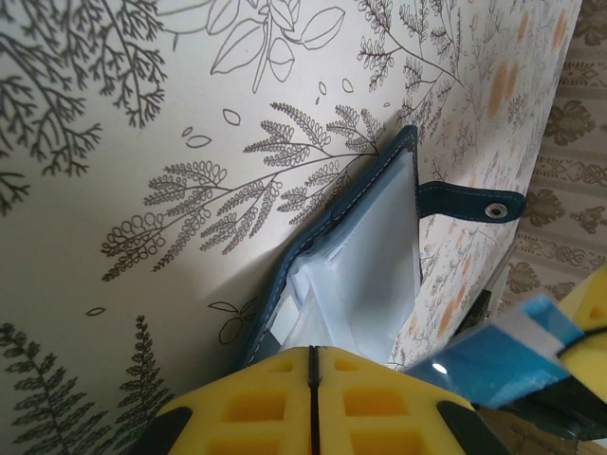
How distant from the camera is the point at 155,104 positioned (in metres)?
0.07

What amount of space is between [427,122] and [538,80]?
29.6 cm

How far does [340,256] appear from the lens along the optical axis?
0.12 meters

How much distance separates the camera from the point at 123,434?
0.08 metres

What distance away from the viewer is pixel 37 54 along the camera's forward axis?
0.05m

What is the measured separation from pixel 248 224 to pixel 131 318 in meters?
0.04

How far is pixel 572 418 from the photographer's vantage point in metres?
0.35

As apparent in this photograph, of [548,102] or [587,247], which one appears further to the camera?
[587,247]

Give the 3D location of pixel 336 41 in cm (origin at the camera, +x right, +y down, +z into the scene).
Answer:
(0.8, -5.3, 10.5)

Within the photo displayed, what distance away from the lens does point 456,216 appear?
17.5 cm

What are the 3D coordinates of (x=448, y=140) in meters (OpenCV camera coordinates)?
(0.080, -0.049, 0.207)

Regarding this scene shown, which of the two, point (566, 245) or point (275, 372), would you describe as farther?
point (566, 245)

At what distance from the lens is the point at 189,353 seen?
94 mm

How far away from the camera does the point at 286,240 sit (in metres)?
0.11

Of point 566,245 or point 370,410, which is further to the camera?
point 566,245

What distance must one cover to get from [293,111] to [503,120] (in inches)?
10.61
